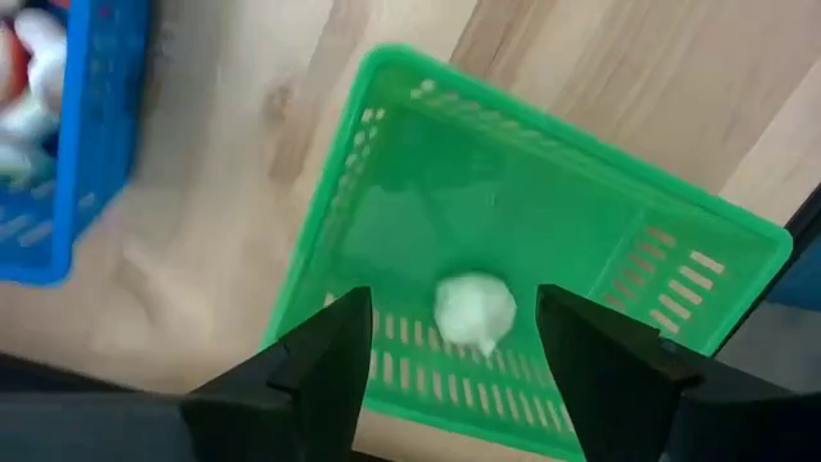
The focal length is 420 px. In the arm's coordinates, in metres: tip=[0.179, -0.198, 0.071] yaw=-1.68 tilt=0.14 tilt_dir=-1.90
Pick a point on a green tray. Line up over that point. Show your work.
Green tray: pixel (384, 167)
Going straight down, the gripper lands at: (413, 215)
Gap right in the image: about -0.012 m
Gap up in the image: about 0.022 m
Image right, in the arm's axes = (cos(yaw), sin(yaw)) = (cos(-1.68), sin(-1.68)) = (-0.109, -0.994)
Image up, in the arm's axes = (-sin(yaw), cos(yaw)) = (0.994, -0.109)
Move = gap right * image right + gap up * image up = -0.012 * (-0.109, -0.994) + 0.022 * (0.994, -0.109) = (0.023, 0.010) m
New position = tip + move = (0.179, -0.198) + (0.023, 0.010) = (0.202, -0.188) m
Distance to move = sqrt(0.023^2 + 0.010^2) = 0.025 m
Lined up before the move (within 0.02 m)? 0.025 >= 0.02, so no
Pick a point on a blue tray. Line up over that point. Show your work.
Blue tray: pixel (77, 167)
Going straight down, the gripper lands at: (413, 215)
Gap right in the image: about -0.096 m
Gap up in the image: about 0.036 m
Image right, in the arm's axes = (cos(yaw), sin(yaw)) = (cos(-1.68), sin(-1.68)) = (-0.109, -0.994)
Image up, in the arm's axes = (-sin(yaw), cos(yaw)) = (0.994, -0.109)
Move = gap right * image right + gap up * image up = -0.096 * (-0.109, -0.994) + 0.036 * (0.994, -0.109) = (0.046, 0.091) m
New position = tip + move = (0.179, -0.198) + (0.046, 0.091) = (0.225, -0.107) m
Distance to move = sqrt(0.046^2 + 0.091^2) = 0.102 m
Lined up before the move (within 0.02 m)? 0.102 >= 0.02, so no
